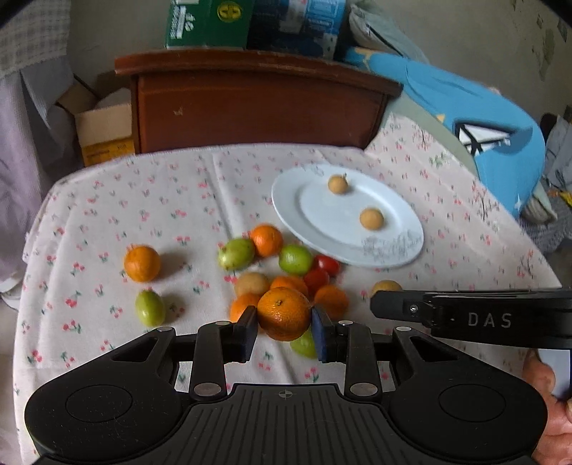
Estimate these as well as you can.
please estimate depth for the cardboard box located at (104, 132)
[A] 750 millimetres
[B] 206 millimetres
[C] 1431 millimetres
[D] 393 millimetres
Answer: [D]
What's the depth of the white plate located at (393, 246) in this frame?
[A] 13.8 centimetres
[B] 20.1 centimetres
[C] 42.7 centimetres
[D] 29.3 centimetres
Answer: [D]
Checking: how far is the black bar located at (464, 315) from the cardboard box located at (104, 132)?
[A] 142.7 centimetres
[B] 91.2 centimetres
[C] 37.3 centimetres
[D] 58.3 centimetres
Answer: [D]
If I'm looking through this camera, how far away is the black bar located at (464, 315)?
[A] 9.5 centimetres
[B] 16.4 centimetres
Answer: [A]
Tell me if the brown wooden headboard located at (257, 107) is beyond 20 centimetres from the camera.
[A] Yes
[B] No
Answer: [A]
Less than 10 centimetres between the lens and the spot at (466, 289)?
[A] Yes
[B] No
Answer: [B]
